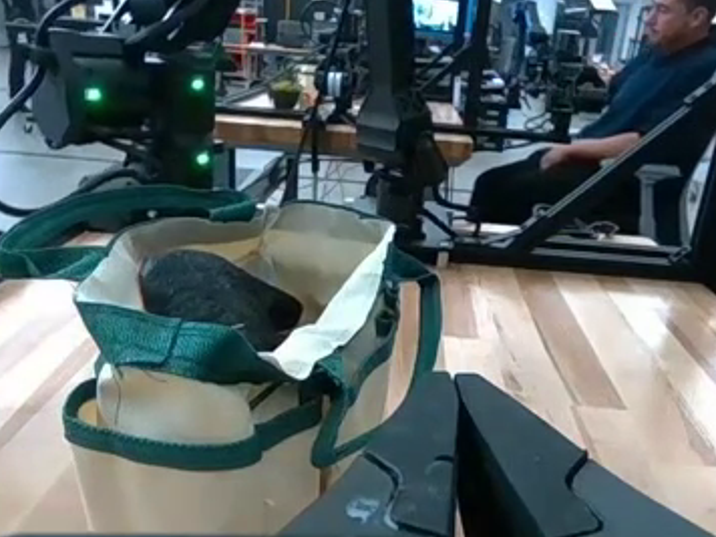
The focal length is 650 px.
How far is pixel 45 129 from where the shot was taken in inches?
19.62

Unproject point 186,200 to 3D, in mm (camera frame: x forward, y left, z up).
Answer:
(369, 94, 37)

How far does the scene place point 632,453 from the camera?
0.41m

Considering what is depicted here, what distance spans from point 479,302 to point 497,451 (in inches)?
23.11

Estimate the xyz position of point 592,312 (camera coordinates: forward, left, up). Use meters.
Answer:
(0.645, -0.238, -0.045)

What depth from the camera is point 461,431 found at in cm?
8.4

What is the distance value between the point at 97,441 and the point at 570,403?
1.152 feet

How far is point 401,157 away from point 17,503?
1.606ft

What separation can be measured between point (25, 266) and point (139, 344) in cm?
8.6

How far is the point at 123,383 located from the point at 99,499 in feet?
0.17

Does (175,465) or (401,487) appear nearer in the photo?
(401,487)

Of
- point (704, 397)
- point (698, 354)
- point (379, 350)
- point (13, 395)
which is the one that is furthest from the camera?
point (698, 354)

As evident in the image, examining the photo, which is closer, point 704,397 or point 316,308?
point 316,308

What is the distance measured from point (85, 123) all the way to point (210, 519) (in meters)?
0.34

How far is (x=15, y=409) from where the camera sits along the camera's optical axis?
0.43 metres

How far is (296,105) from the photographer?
187.6 cm

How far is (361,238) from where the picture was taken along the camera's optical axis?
392mm

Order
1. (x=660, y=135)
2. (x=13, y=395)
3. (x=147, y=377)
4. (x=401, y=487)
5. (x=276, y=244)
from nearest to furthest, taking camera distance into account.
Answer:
(x=401, y=487)
(x=147, y=377)
(x=276, y=244)
(x=13, y=395)
(x=660, y=135)

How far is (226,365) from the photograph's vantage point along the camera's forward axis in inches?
8.75

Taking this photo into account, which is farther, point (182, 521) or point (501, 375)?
point (501, 375)

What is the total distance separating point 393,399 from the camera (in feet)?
1.54

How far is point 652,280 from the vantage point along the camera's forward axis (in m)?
0.75

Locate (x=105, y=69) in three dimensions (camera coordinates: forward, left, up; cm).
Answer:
(48.0, 17.8, 14.1)
